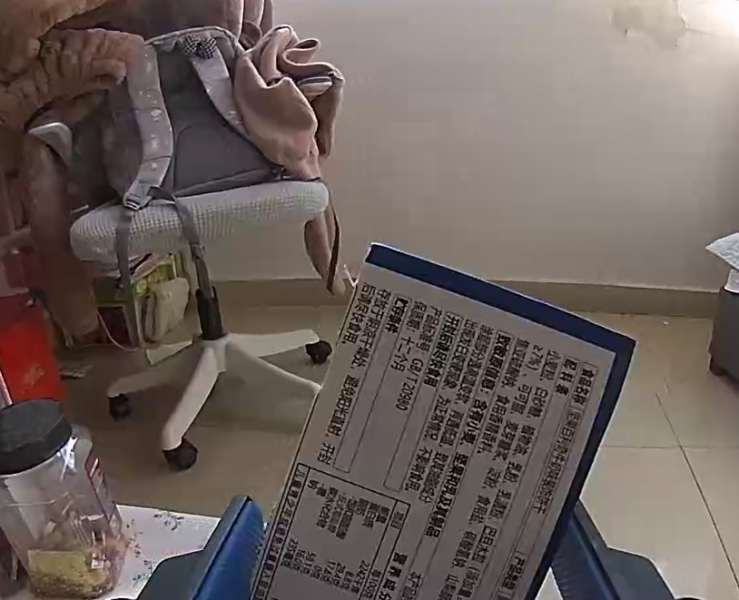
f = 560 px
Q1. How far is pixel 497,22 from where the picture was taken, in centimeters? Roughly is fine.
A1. Roughly 148 centimeters.

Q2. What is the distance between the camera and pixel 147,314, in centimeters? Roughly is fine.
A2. Estimated at 166 centimeters.

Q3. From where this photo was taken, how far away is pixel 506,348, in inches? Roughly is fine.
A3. About 4 inches.

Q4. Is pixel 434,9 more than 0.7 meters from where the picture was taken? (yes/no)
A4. Yes

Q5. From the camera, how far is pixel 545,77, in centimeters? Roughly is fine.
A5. Approximately 150 centimeters.

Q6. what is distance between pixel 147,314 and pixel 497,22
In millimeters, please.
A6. Approximately 1370 millimeters.

